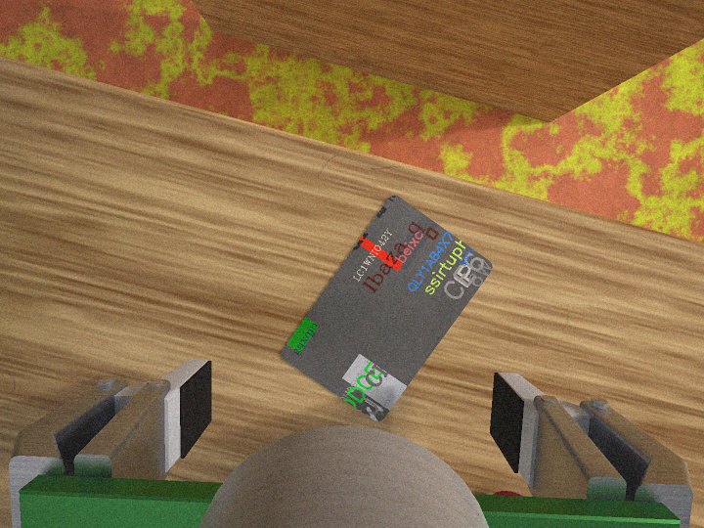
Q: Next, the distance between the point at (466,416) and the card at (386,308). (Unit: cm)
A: Somewhere around 6.0 centimetres.
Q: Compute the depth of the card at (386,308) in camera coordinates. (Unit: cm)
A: Depth: 17.5 centimetres.
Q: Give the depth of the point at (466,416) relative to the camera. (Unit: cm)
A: Around 18.0 centimetres.
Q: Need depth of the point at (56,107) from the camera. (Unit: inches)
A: 6.6 inches, roughly.
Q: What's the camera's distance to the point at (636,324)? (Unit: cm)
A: It's roughly 17.7 centimetres from the lens.
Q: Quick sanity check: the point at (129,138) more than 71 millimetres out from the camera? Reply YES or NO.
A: YES
